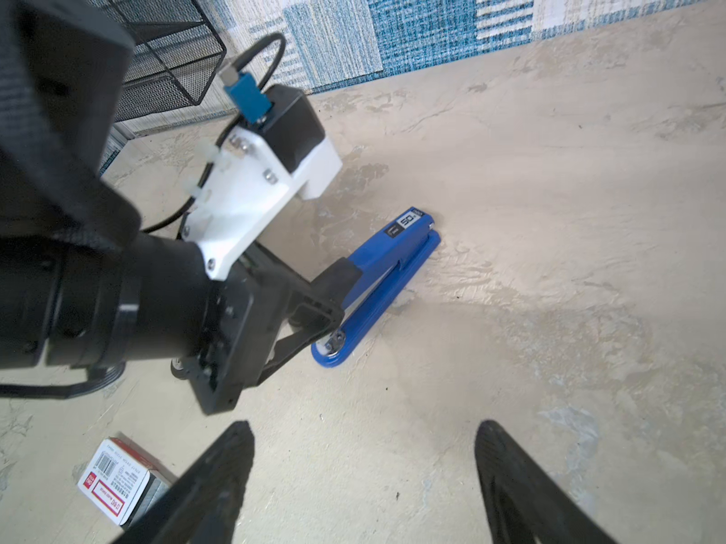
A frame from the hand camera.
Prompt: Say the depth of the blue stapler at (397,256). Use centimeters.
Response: It's 25.4cm away.

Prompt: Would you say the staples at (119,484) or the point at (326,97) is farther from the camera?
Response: Farther: the point at (326,97)

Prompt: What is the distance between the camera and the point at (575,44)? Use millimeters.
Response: I'd estimate 359mm.

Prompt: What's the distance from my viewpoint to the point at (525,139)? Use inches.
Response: About 12.4in from the camera.

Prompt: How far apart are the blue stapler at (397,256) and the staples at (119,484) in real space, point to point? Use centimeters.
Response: roughly 30.0cm

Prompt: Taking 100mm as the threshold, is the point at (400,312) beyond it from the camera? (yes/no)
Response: Yes.

